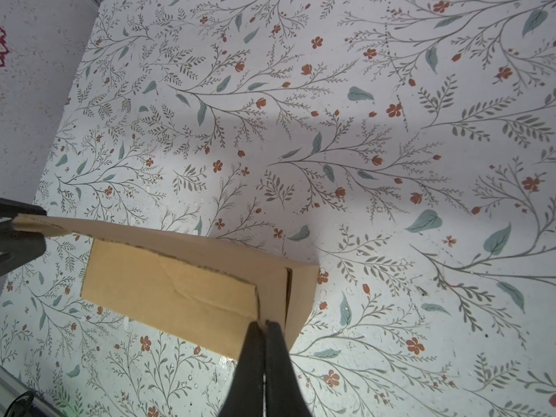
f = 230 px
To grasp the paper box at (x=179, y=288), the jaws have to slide left.
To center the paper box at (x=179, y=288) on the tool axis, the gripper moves 5.5 centimetres to the left and 2.4 centimetres down.
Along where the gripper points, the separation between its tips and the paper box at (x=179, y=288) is 4.8 centimetres.
